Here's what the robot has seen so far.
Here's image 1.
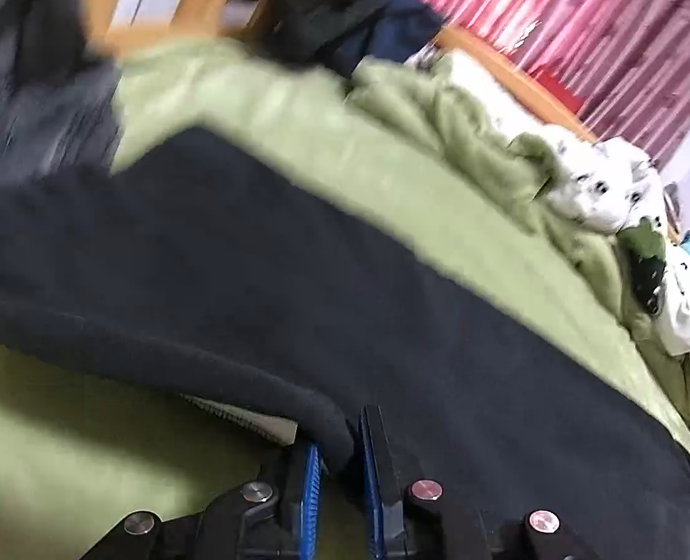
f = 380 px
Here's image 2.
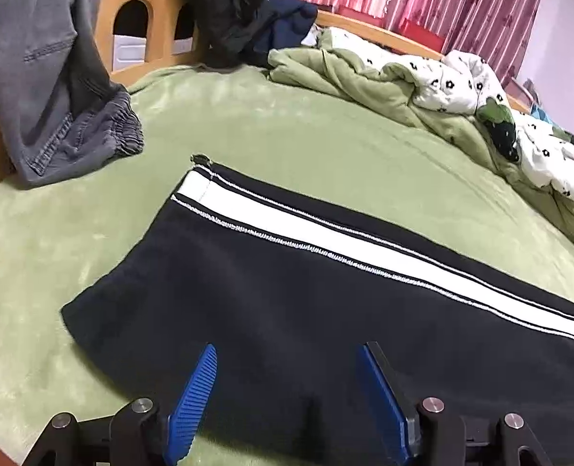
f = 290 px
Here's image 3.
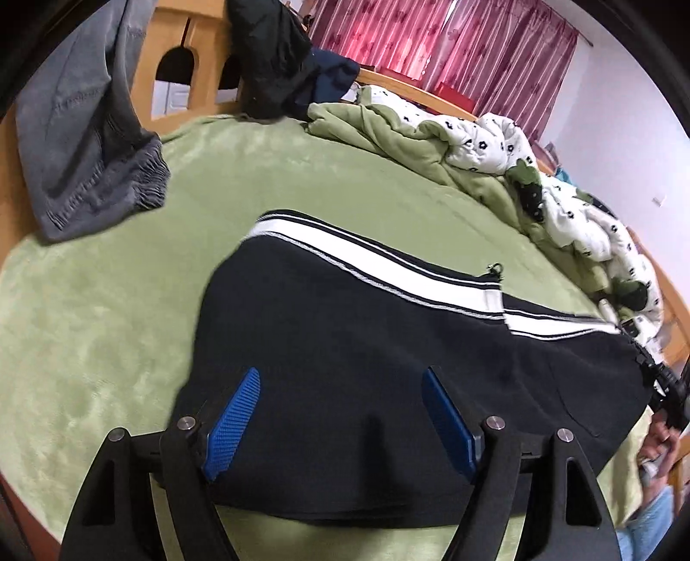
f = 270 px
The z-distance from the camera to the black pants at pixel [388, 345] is 19.3 centimetres.
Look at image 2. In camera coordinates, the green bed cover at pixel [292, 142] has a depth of 44.9 centimetres.
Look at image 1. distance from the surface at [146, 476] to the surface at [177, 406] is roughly 3.6 centimetres
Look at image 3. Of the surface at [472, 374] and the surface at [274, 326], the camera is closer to the surface at [274, 326].
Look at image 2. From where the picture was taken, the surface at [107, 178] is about 28.5 centimetres away.
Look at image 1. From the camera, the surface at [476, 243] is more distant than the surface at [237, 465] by 32.7 centimetres.
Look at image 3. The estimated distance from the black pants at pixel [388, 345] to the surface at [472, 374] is 8.7 centimetres.
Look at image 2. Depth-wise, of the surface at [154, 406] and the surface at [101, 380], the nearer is the surface at [154, 406].
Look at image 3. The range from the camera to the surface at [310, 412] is 14.7 centimetres.
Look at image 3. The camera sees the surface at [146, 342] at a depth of 15.0 centimetres.
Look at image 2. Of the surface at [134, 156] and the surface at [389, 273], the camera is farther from the surface at [134, 156].
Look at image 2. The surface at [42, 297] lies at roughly 15.9 centimetres from the camera.
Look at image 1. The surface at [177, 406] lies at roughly 14.9 centimetres from the camera.
